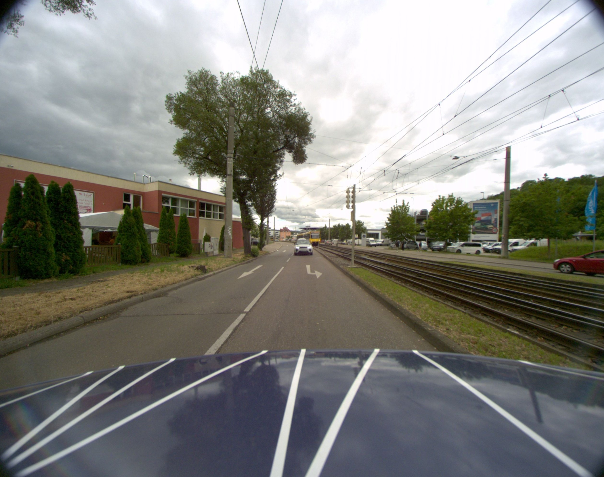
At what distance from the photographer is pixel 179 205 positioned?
2321 cm

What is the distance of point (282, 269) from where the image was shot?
12829 millimetres

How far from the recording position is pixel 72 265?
8.26 m

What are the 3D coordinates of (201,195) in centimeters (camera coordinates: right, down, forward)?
(-1164, -491, 2534)

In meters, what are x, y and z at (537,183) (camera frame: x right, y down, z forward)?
(22.15, -5.14, 20.31)

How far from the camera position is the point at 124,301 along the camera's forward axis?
5.55 m

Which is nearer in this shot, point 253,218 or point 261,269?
point 261,269

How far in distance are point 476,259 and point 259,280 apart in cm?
2239

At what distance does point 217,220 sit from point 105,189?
1055cm

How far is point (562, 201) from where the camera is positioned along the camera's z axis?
1848 centimetres

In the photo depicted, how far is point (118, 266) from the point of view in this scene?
1070cm

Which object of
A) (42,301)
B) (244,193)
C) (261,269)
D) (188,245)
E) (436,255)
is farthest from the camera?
(436,255)

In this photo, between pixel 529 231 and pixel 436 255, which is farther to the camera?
pixel 436 255

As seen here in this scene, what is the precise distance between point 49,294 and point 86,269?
3.25m

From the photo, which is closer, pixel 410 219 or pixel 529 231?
pixel 529 231

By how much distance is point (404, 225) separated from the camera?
143 ft

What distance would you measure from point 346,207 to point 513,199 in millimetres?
19867

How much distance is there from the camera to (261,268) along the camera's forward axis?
13.5 m

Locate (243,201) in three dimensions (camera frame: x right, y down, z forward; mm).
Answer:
(-4943, -3062, 18348)

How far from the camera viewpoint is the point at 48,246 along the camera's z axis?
7534mm

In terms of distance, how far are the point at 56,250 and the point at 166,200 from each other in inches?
813

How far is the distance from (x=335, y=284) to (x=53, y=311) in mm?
7497

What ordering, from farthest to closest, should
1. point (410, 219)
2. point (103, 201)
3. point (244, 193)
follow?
point (410, 219)
point (103, 201)
point (244, 193)
